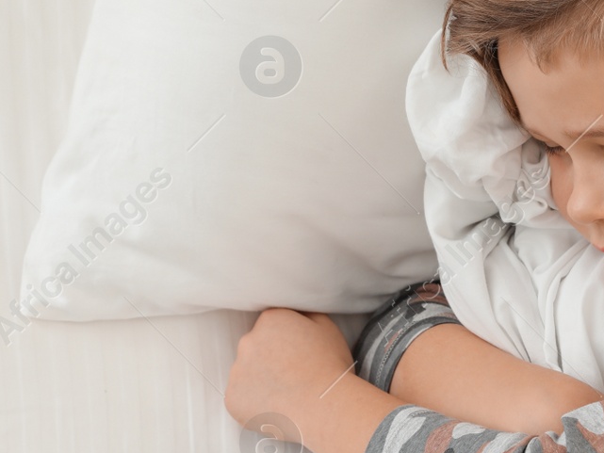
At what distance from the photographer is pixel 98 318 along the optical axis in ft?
3.25

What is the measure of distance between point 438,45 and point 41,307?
1.34 feet

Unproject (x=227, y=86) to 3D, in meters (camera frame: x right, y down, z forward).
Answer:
(-0.06, -0.12, 0.93)

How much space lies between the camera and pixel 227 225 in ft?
3.15

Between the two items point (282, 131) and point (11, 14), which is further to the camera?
point (11, 14)

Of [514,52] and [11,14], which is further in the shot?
[11,14]

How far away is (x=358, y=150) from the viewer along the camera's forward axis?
0.95 metres

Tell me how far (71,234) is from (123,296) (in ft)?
0.23

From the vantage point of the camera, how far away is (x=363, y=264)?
1.04 meters

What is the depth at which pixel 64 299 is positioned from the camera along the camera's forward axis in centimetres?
97

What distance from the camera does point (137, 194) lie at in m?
0.97

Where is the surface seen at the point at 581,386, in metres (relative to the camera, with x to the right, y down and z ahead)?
(0.22, 0.13, 0.83)

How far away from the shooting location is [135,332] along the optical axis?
3.28 feet

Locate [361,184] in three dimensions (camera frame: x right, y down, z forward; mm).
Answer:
(53, -38, 971)

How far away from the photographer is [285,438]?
96 cm

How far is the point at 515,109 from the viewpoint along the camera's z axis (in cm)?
89

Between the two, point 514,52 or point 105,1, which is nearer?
point 514,52

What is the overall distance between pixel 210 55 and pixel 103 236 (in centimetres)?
18

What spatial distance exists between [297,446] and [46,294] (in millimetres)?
255

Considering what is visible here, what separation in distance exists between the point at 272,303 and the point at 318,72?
0.75 ft

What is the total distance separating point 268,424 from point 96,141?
287 mm
